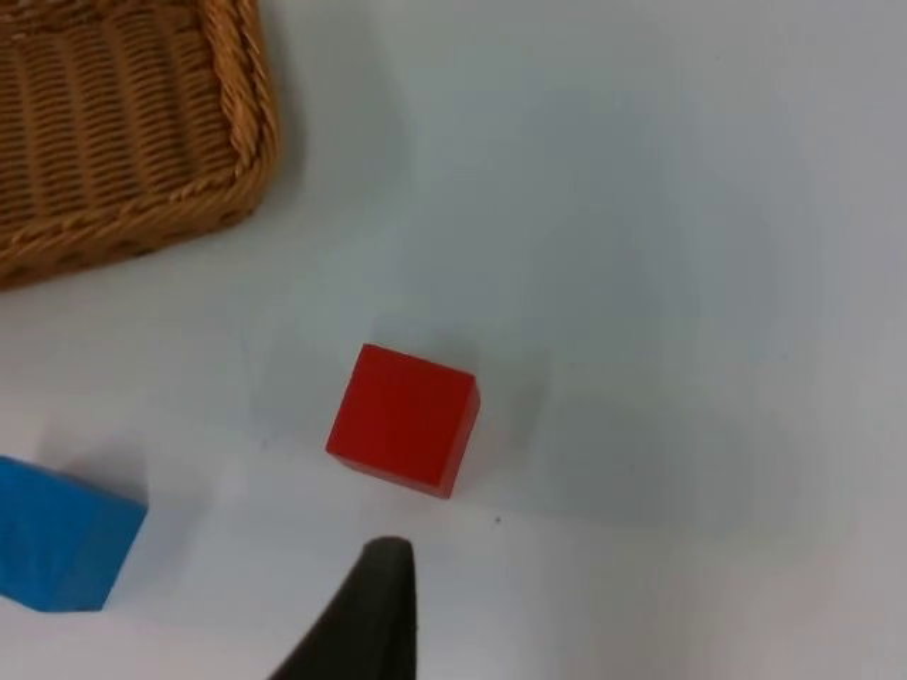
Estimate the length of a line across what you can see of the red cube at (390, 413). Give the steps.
Physical span ≈ 5.6 cm
Edge pixels: (344, 398), (467, 439)
Span in the image = √((467 - 344)² + (439 - 398)²) = 130 px
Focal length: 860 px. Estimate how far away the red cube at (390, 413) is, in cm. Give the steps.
Distance from the camera = focal length × physical span / span in the image = 860 × 5.6 / 130 = 37.0 cm
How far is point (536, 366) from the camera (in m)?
0.40
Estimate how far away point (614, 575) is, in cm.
37.0
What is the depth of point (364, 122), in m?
0.44
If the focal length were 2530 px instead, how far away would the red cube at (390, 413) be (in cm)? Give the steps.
Distance from the camera = focal length × physical span / span in the image = 2530 × 5.6 / 130 = 109.0 cm
